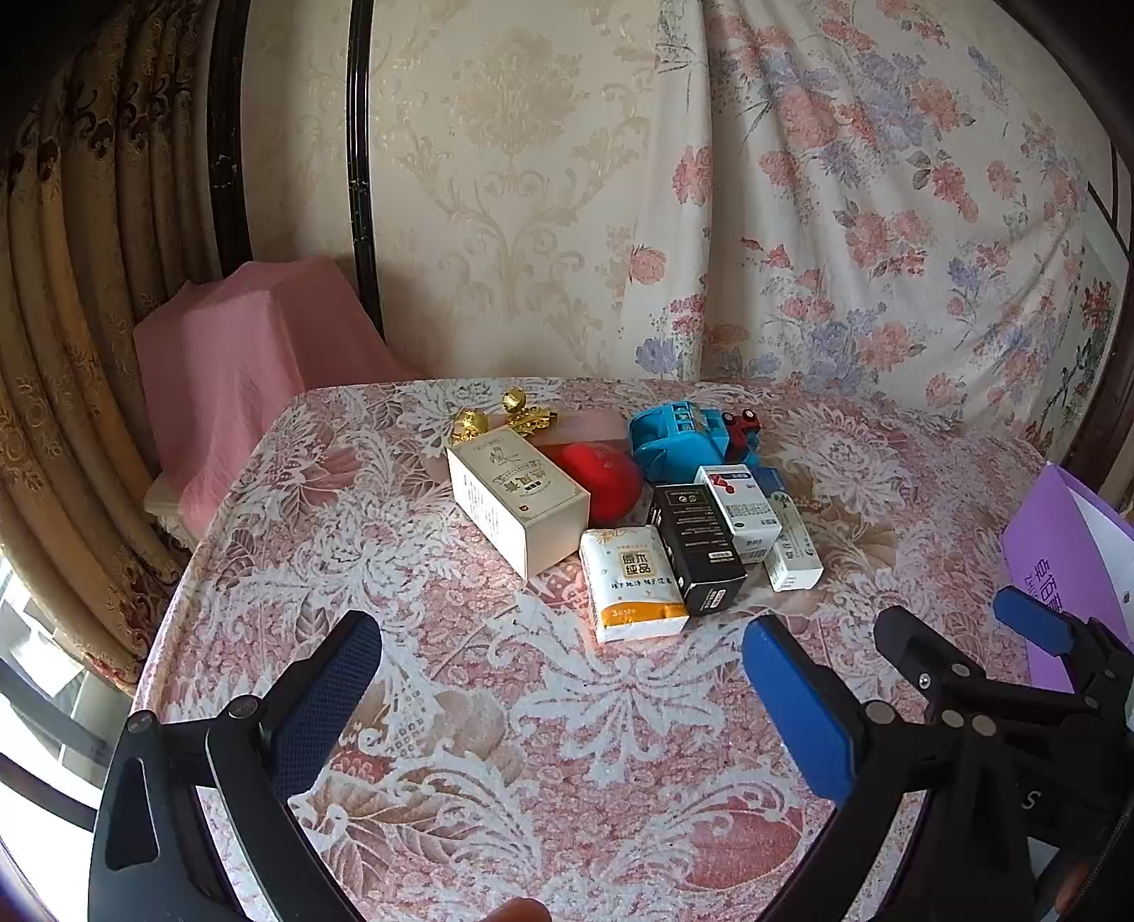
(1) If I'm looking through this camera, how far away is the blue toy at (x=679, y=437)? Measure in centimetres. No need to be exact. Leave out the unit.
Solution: 33
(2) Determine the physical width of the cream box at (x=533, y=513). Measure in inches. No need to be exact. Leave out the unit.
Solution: 3
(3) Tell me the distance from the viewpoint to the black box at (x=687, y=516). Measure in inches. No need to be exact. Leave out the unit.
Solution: 11
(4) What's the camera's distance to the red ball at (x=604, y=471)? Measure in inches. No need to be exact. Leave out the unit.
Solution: 12
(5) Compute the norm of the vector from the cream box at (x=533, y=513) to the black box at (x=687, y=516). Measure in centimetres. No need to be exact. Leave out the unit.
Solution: 10
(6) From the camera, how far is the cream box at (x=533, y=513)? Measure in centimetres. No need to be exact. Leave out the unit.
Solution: 26
